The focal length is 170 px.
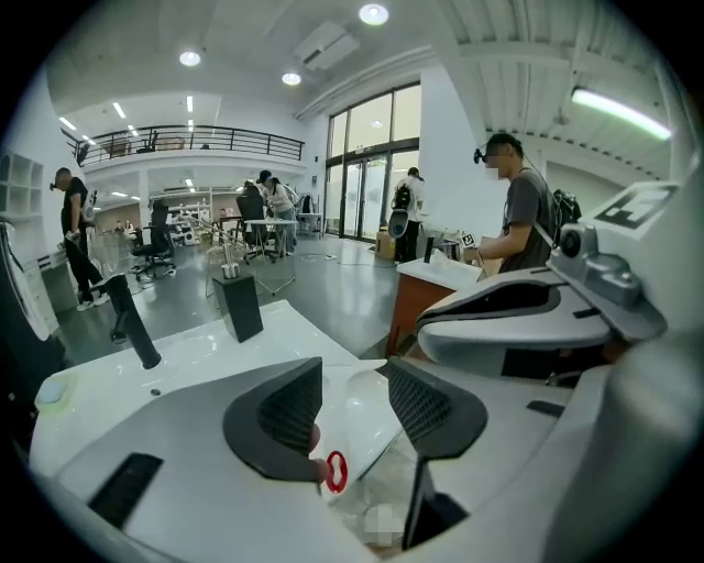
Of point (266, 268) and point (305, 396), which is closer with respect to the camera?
point (305, 396)

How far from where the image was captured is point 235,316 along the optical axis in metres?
0.25

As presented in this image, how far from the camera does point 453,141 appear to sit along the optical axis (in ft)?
7.26

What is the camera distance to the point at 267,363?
0.809ft

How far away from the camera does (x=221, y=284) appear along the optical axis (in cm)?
23.1

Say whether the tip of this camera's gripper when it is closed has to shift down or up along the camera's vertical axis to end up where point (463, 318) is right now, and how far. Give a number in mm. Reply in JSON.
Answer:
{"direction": "up", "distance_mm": 31}

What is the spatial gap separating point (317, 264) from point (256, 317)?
220.4 cm

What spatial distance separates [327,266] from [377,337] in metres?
1.48

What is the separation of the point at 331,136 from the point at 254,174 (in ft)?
8.49

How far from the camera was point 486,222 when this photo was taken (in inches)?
91.69

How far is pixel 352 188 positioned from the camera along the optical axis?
4.24 metres

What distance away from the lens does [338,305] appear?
1476mm

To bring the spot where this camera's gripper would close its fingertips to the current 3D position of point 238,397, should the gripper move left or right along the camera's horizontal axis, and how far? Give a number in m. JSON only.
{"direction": "left", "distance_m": 0.058}

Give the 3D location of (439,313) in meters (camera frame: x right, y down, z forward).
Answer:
(0.051, 0.022, 0.094)

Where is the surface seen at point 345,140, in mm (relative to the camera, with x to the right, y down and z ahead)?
(-287, -3893, 3854)

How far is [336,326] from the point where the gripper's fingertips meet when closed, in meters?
1.15

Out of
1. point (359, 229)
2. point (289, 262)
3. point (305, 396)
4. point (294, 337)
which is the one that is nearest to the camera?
point (305, 396)

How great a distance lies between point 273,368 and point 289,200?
282.8cm

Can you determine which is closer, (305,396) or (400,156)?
(305,396)

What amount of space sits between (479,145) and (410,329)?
3.30 m

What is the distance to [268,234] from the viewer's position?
2.30m

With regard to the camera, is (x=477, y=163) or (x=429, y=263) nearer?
(x=429, y=263)

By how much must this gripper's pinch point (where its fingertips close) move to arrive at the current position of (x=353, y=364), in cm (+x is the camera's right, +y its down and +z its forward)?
(-1.2, 9.6, 15.8)

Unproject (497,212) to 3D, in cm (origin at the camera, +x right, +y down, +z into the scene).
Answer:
(236.0, -109.7, 215.6)

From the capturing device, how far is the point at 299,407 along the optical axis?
7.8cm

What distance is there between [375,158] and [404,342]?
4217 mm

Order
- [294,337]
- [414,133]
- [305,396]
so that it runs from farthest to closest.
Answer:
1. [414,133]
2. [294,337]
3. [305,396]
